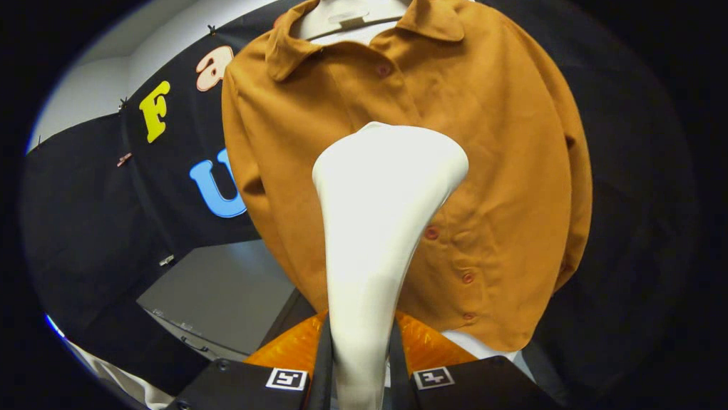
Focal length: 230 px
Estimate the camera's range to the mustard-brown button-up shirt near (492, 165).
Answer: 169 millimetres
Please identify which of the point at (281, 104) and the white garment steamer near (377, 222) is nearest the camera.
Answer: the white garment steamer near (377, 222)
What is the Euclidean distance between the mustard-brown button-up shirt near (492, 165) and the white garment steamer near (377, 222)?
Answer: 121 millimetres
If I'm looking through this camera, how far away is the point at (264, 98)?
Answer: 199 millimetres
Which is closer to the camera if you compare the point at (225, 201) and the point at (227, 102)?
Answer: the point at (227, 102)
Depth check: is the point at (471, 136) in front of the point at (318, 331) from the camera's point of view? Answer yes or no.
Answer: no
So how far away from us is the point at (303, 137) in this picture?
Answer: 206 millimetres
